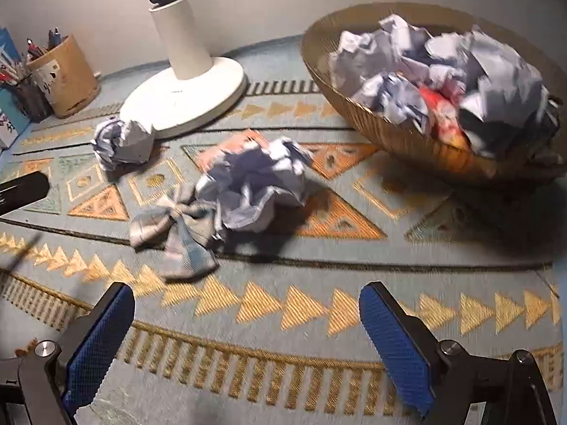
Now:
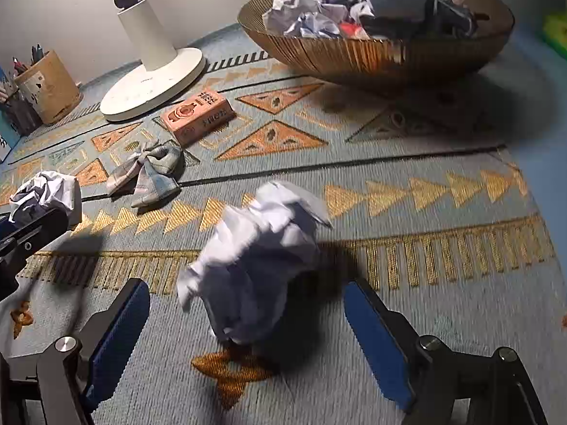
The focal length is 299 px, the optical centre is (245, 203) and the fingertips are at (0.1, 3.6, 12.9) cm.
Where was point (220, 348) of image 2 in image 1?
out of view
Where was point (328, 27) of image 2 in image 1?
[416, 102]
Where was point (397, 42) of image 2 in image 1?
[494, 155]
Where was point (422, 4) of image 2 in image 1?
[530, 112]
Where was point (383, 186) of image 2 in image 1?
[435, 303]
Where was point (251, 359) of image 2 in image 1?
out of view
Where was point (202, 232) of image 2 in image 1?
[240, 325]
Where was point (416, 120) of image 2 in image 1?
[476, 220]
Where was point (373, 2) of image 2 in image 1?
[488, 107]
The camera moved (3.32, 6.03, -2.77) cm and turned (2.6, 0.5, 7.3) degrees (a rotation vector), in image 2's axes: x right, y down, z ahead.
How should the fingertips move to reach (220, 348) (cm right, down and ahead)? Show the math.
Same point in image 1: out of view, so can't triangulate
Estimated depth ≈ 13.9 cm
Right of the camera ≈ -1.2 cm
Down from the camera ≈ 7.4 cm
From the fingertips = (right, down, depth) − fingertips = (-1.2, 7.4, 13.9) − (0.1, 3.6, 12.9) = (-1.3, 3.8, 1.0) cm
Between the fingers? no
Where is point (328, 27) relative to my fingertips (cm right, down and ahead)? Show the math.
Same point in image 1: (416, 102)
Lens distortion: too large to triangulate
Estimated depth ≈ 18.1 cm
Right of the camera ≈ 6.0 cm
Down from the camera ≈ -12.6 cm
From the fingertips = (right, down, depth) − fingertips = (6.0, -12.6, 18.1) − (0.1, 3.6, 12.9) = (5.9, -16.2, 5.2) cm
Between the fingers? no
